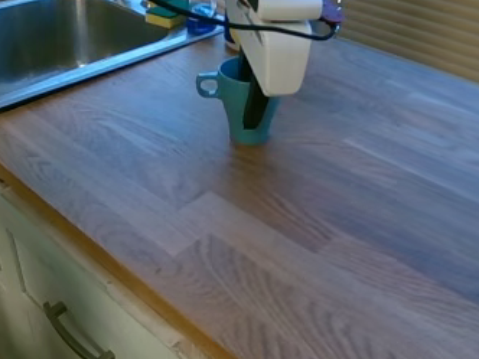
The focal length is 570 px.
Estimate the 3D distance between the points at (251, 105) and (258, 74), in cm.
7.6
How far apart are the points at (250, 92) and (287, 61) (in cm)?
10.7
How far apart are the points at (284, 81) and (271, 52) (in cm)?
3.5
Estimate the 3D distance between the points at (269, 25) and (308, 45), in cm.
4.3
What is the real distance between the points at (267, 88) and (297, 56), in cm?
4.3
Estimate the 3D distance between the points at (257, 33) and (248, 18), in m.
0.04
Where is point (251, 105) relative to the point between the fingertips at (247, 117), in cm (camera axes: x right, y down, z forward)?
0.2, -1.2, -5.2
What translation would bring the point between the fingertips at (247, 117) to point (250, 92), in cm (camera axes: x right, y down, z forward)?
0.0, -2.6, -5.8
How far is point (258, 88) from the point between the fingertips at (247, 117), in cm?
7.8
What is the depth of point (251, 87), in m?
0.64
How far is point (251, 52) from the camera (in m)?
0.61
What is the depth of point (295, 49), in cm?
54.6
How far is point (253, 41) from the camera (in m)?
0.60
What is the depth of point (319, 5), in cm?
53.6
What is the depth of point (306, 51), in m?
0.55
